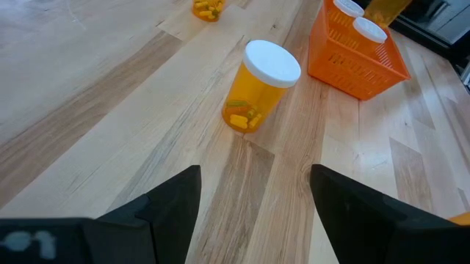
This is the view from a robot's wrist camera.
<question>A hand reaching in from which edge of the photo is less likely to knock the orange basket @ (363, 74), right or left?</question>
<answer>left</answer>
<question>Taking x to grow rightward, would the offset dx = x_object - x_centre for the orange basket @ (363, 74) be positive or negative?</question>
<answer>positive</answer>
